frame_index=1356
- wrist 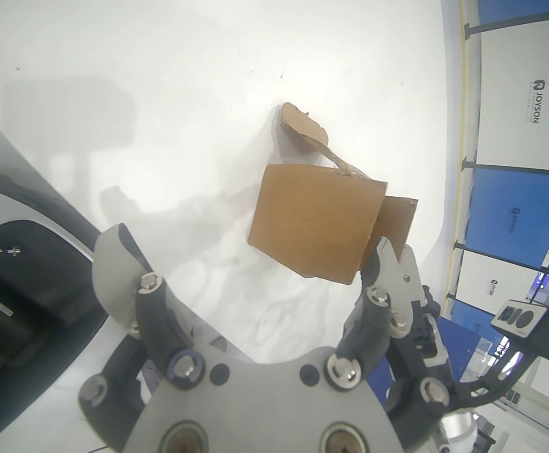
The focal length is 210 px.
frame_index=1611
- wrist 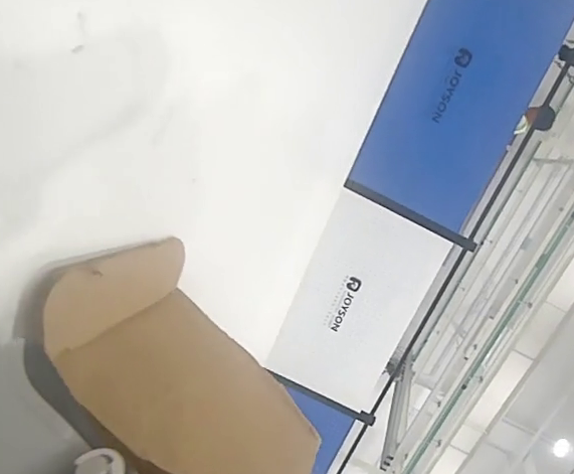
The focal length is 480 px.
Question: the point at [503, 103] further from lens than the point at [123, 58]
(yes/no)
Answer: Yes.

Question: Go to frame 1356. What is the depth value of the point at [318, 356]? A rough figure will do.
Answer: It's roughly 6cm from the lens.

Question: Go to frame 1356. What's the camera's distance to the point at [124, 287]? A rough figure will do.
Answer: Looks like 8cm.

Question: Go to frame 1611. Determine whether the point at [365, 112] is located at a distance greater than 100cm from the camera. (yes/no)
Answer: No.

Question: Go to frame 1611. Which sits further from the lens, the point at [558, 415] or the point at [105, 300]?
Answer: The farther one is the point at [558, 415].

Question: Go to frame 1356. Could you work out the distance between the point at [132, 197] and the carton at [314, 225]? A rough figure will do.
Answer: About 14cm.

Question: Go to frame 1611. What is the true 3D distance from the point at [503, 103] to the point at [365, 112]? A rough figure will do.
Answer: Just about 266cm.

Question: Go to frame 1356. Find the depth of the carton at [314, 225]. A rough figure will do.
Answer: Around 17cm.

